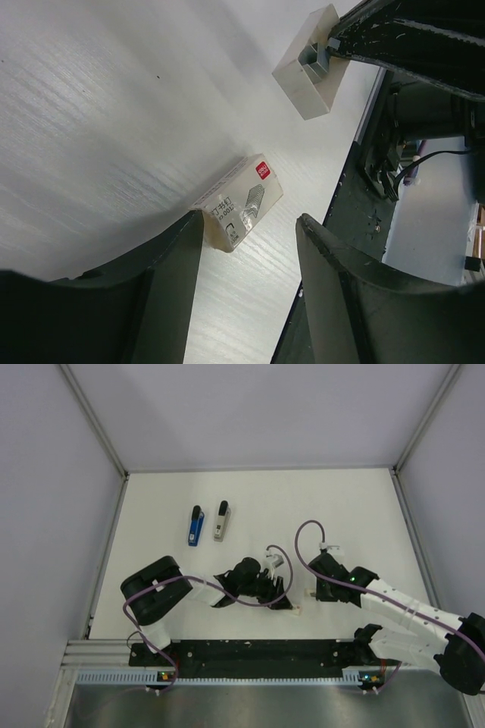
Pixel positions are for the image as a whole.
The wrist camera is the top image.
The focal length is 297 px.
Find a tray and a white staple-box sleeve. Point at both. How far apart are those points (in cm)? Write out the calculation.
Tray: pixel (310, 63), depth: about 14.6 cm
White staple-box sleeve: pixel (241, 200), depth: about 15.9 cm
Gap in the image plane: about 7.6 cm
Depth gap = 15.9 - 14.6 = 1.3 cm
Total distance = sqrt(gap in the image plane^2 + depth gap^2) = sqrt(7.6^2 + 1.3^2) = 7.7 cm
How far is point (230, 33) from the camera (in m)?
0.173
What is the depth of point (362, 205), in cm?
28.8
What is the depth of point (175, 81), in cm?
14.8
